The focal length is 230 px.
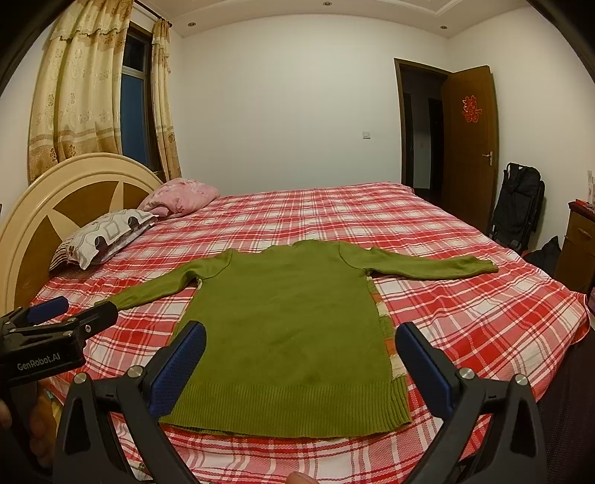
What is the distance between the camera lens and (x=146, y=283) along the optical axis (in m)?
0.558

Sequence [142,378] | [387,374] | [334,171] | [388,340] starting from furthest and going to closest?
[334,171]
[388,340]
[387,374]
[142,378]

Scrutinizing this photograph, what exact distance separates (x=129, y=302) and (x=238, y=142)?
2.079 metres

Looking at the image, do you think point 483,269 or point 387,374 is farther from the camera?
point 483,269

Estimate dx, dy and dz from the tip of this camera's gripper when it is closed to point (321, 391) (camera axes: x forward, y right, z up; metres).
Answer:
(0.152, 0.029, -0.155)

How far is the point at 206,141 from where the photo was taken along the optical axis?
6.596 feet

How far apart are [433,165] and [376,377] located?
15.156ft

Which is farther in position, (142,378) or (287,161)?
(287,161)

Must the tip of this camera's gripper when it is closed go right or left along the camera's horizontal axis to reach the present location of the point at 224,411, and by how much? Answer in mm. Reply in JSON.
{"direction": "left", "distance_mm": 110}

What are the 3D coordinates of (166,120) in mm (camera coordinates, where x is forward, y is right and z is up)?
(1531, -1197, 1209)

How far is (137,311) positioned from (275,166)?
2.110m

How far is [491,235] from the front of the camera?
1.807m

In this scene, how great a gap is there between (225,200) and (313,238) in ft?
3.264

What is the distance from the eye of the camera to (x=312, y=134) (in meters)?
2.173

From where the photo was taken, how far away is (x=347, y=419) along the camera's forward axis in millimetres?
240

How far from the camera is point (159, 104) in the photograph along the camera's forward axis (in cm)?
138.9

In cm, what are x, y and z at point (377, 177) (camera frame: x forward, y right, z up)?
(241.8, 89.0, 89.7)

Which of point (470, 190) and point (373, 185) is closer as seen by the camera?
point (373, 185)

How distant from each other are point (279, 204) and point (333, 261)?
2.330 ft

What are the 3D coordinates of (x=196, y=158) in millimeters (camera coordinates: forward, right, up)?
(2058, -1080, 1012)

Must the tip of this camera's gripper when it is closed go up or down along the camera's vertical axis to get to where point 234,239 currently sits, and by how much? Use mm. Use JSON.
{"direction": "up", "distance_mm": 94}

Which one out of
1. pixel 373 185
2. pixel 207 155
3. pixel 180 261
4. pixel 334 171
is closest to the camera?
pixel 180 261

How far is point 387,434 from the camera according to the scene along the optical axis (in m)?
0.212

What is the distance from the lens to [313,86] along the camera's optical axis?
1.935 meters

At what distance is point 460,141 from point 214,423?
3.231m

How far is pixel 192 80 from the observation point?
1677 mm

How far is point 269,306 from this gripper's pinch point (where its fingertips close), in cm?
34.0
